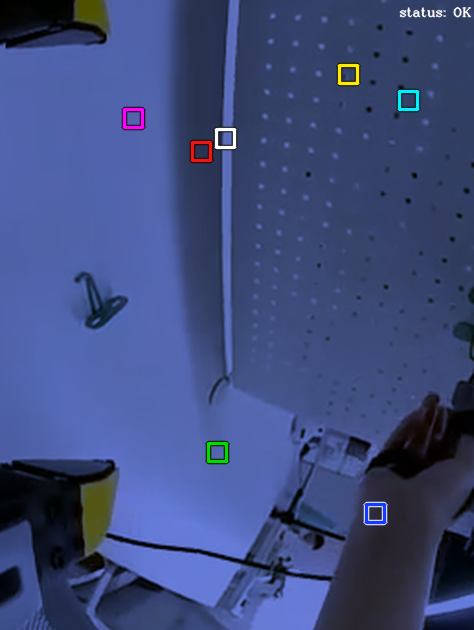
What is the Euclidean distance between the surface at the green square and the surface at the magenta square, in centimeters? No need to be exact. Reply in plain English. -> About 64 cm.
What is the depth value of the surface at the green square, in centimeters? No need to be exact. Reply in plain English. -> 74 cm from the camera.
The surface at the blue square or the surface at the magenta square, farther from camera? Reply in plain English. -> I'd go with the surface at the magenta square.
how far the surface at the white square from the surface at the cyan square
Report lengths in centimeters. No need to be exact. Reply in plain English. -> 20 cm or so.
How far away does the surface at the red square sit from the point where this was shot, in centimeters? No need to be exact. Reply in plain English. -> Close to 36 cm.
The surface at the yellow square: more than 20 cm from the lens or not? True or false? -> True
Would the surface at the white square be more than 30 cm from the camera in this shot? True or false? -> True
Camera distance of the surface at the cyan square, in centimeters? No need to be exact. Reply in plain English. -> I'd say 27 cm.
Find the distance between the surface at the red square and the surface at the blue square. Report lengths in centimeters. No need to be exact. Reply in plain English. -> Approximately 35 cm.
